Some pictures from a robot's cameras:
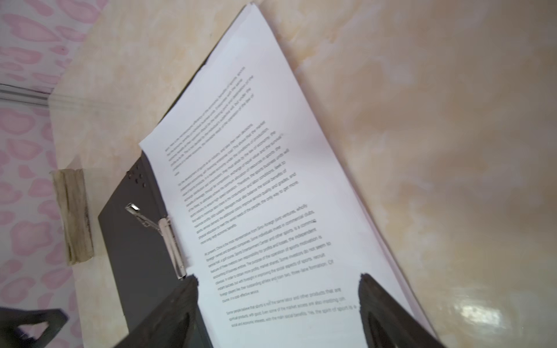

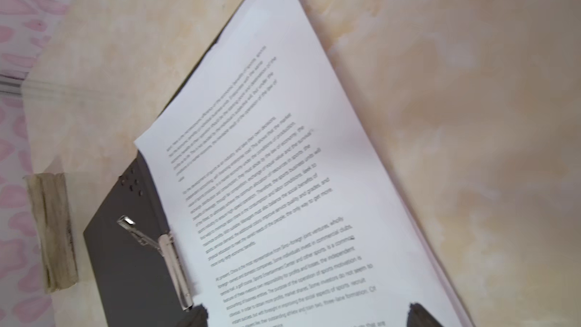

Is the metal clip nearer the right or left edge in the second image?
left
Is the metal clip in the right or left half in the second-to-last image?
left
